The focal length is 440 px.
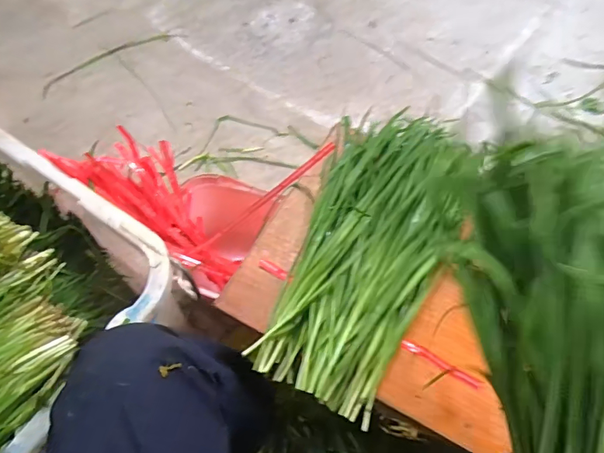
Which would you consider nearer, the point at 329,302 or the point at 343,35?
the point at 329,302

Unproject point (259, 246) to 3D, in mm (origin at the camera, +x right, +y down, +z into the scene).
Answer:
(-59, 28, 611)

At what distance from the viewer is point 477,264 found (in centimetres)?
29.1

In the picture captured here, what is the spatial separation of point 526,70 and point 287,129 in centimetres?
70.2

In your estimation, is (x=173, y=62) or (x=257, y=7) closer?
(x=173, y=62)

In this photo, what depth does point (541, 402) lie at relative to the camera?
0.28m

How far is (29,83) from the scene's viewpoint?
112.6cm

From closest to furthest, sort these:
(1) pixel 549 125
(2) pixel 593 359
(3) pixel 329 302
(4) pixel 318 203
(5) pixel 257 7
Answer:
1. (2) pixel 593 359
2. (3) pixel 329 302
3. (4) pixel 318 203
4. (1) pixel 549 125
5. (5) pixel 257 7

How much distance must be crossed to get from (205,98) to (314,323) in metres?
0.81

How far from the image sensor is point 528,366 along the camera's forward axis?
0.925ft

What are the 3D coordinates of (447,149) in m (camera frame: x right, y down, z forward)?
(0.219, -0.117, 0.667)

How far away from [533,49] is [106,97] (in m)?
1.17

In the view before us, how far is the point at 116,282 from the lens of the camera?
2.482 feet

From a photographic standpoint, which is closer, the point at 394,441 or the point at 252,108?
the point at 394,441

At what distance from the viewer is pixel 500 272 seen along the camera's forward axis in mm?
286

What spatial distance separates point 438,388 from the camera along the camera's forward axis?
0.52 meters

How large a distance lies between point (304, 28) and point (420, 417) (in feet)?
3.74

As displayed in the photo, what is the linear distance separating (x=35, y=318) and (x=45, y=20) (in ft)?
3.60

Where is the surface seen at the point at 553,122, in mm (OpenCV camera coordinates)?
(628, -260, 1103)

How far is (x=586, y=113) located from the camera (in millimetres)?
1168

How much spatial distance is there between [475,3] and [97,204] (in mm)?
1330

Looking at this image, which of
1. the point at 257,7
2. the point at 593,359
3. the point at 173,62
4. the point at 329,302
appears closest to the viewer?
the point at 593,359

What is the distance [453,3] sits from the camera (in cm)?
138.6
